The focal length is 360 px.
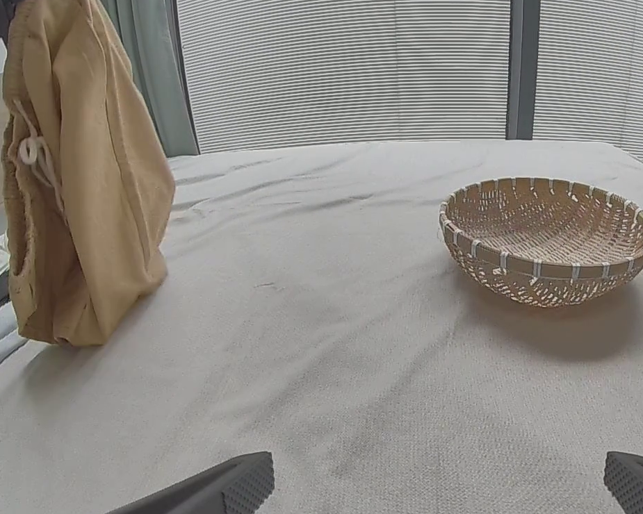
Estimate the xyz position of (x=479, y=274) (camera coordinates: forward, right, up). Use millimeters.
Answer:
(359, 167, -18)

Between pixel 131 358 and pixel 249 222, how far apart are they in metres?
0.359

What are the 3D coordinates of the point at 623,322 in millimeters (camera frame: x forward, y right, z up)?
(288, 315, -69)

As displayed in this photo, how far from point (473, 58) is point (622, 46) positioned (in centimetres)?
60.5

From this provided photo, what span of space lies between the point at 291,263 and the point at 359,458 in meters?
0.336

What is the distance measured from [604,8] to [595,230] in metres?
1.195

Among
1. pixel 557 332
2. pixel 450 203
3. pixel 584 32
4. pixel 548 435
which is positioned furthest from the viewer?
pixel 584 32

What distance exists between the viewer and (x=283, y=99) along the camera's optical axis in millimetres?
1523

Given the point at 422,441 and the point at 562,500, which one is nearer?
the point at 562,500

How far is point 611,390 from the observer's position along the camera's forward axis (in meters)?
0.225

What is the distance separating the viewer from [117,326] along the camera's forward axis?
487mm

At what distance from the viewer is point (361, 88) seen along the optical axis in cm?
142.0

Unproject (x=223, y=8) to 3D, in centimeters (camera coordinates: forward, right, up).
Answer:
(141.7, -47.7, 104.1)

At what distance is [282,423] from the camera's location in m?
0.291

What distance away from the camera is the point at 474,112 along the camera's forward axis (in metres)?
1.340

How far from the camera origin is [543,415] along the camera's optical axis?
0.228 meters

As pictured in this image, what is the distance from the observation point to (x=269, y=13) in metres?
1.379

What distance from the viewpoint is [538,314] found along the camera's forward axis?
13.14 inches

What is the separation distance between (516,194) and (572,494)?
44.9 cm

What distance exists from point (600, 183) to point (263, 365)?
82.7 centimetres

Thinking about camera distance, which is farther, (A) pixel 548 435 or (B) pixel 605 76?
(B) pixel 605 76

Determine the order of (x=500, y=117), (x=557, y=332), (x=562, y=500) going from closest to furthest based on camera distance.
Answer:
(x=562, y=500), (x=557, y=332), (x=500, y=117)

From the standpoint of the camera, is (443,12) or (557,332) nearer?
(557,332)
